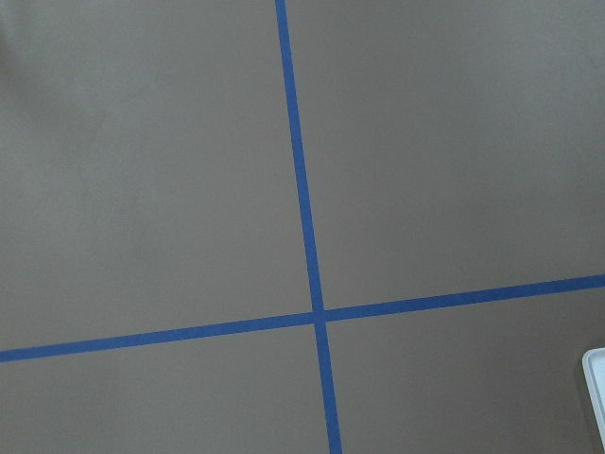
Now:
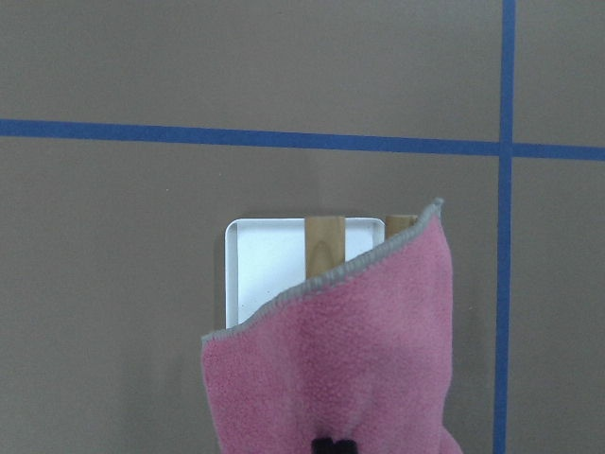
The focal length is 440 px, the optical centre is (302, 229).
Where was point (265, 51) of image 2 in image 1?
[573, 216]
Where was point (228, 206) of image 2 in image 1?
[576, 340]
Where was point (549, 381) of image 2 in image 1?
out of view
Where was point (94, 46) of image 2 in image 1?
[451, 239]
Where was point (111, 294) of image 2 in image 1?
[502, 422]
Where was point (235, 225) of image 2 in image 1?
[588, 356]
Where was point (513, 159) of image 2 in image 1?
out of view
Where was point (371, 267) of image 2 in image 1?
out of view
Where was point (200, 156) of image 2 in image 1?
[545, 304]
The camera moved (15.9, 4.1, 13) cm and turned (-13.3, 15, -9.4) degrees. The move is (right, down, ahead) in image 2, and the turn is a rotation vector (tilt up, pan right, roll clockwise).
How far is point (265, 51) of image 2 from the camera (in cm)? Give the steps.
Match in image 1: (573, 216)
Lens distortion: small
Without the rotation = (573, 216) rotated by (13.3, -15, 9.4) degrees = (444, 151)
Parallax in x = 444 - 265 = 179 px
Pixels from centre = 444 - 302 = 142 px
Depth = (focal length * move right - pixels from centre * move ahead) / parallax = (440 * 15.9 - 142 * 13) / 179 = (6996 - 1846) / 179 = 5150 / 179 = 28.8 cm
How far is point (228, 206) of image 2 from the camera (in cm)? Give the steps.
Match in image 1: (576, 340)
Lens distortion: small
Without the rotation = (576, 340) rotated by (13.3, -15, 9.4) degrees = (419, 258)
Parallax in x = 419 - 228 = 191 px
Pixels from centre = 419 - 302 = 117 px
Depth = (focal length * move right - pixels from centre * move ahead) / parallax = (440 * 15.9 - 117 * 13) / 191 = (6996 - 1521) / 191 = 5475 / 191 = 28.7 cm
